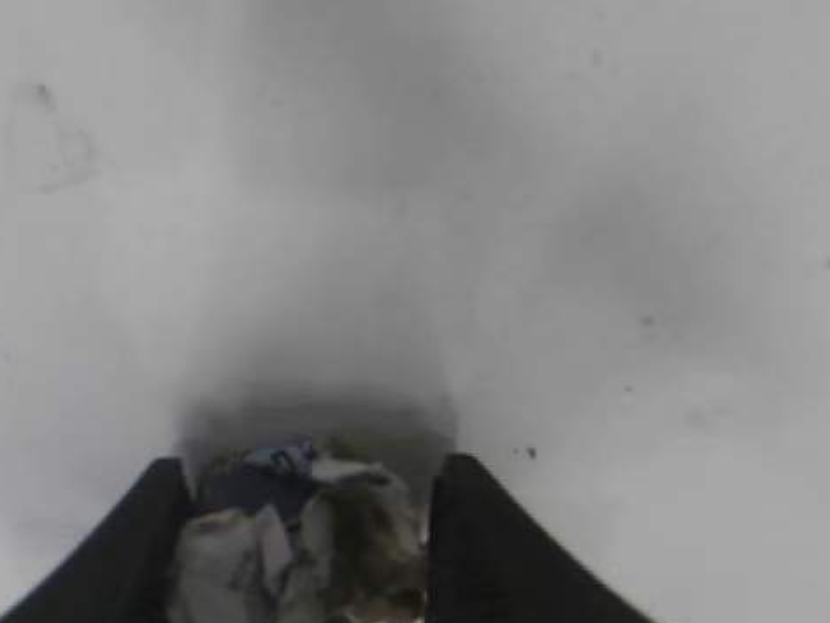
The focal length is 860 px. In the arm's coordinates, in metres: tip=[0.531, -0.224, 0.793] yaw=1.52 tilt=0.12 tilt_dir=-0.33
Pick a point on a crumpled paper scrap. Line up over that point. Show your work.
Crumpled paper scrap: at (286, 572)
Going straight down, the gripper lands at: (307, 482)
Gap right in the picture ≈ -0.002 m
Gap up in the picture ≈ 0.003 m
Picture right, in the arm's axes = (cos(yaw), sin(yaw)) = (cos(1.52), sin(1.52)) = (0.051, 0.999)
Picture up, in the arm's axes = (-sin(yaw), cos(yaw)) = (-0.999, 0.051)
Move = gap right × picture right + gap up × picture up = -0.002 × (0.051, 0.999) + 0.003 × (-0.999, 0.051) = (-0.003, -0.002) m
Target = tip + move = (0.531, -0.224) + (-0.003, -0.002) = (0.528, -0.226) m
Length of the move = √((-0.003)² + (-0.002)²) = 0.004 m
Lined up already (within 0.02 m)? 0.004 < 0.02, so yes
